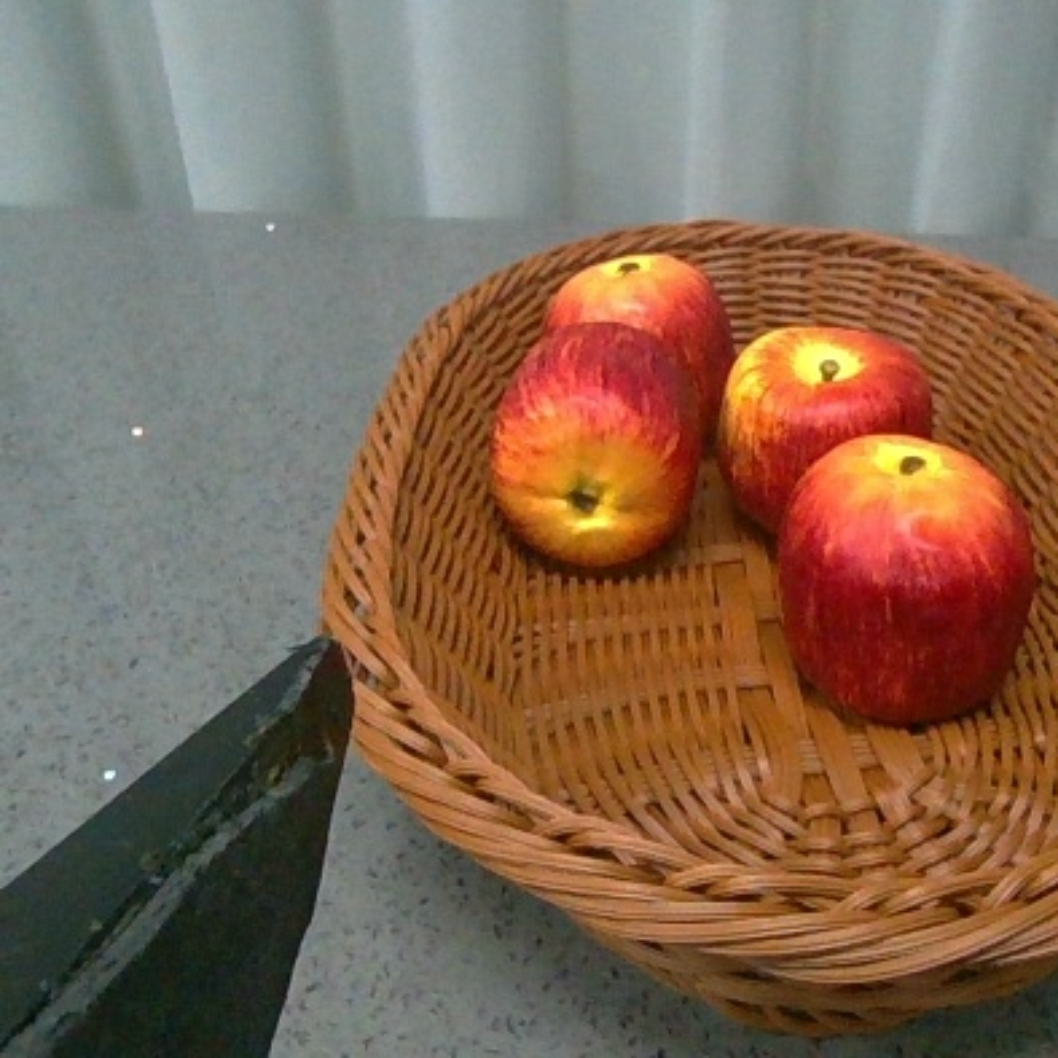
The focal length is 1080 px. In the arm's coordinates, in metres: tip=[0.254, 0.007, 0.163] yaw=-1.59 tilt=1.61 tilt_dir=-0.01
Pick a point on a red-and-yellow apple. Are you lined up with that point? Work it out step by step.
Red-and-yellow apple: at (906, 546)
Going straight down, the gripper lands: below the picture
Offset right in the picture ≈ 0.046 m
Offset up in the picture ≈ 0.136 m
Picture right, in the arm's axes = (cos(yaw), sin(yaw)) = (cos(-1.59), sin(-1.59)) = (-0.019, -1.000)
Picture up, in the arm's axes = (-sin(yaw), cos(yaw)) = (1.000, -0.019)
Move = offset right · picture right + offset up · picture up = 0.046 · (-0.019, -1.000) + 0.136 · (1.000, -0.019) = (0.135, -0.049) m
Target = tip + move = (0.254, 0.007) + (0.135, -0.049) = (0.389, -0.042) m
Length of the move = √(0.135² + (-0.049)²) = 0.144 m
Lined up (within 0.02 m)? 0.144 ≥ 0.02, so no
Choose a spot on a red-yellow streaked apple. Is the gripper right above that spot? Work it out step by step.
Red-yellow streaked apple: at (594, 441)
Going straight down, the gripper lands: below the picture
Offset right in the picture ≈ -0.034 m
Offset up in the picture ≈ 0.192 m
Picture right, in the arm's axes = (cos(yaw), sin(yaw)) = (cos(-1.59), sin(-1.59)) = (-0.019, -1.000)
Picture up, in the arm's axes = (-sin(yaw), cos(yaw)) = (1.000, -0.019)
Move = offset right · picture right + offset up · picture up = -0.034 · (-0.019, -1.000) + 0.192 · (1.000, -0.019) = (0.193, 0.030) m
Target = tip + move = (0.254, 0.007) + (0.193, 0.030) = (0.447, 0.037) m
Length of the move = √(0.193² + 0.030²) = 0.195 m
Lined up (within 0.02 m)? 0.195 ≥ 0.02, so no
